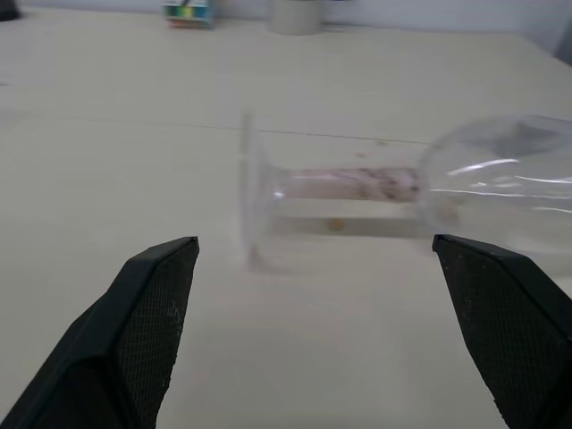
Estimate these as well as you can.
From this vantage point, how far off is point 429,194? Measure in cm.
20.8 centimeters
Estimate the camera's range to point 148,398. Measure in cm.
6.7 centimeters
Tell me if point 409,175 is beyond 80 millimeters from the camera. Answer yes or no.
yes
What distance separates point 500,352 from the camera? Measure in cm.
7.1 centimeters
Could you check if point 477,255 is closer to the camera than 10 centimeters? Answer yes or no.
yes
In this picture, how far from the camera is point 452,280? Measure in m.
0.094 meters
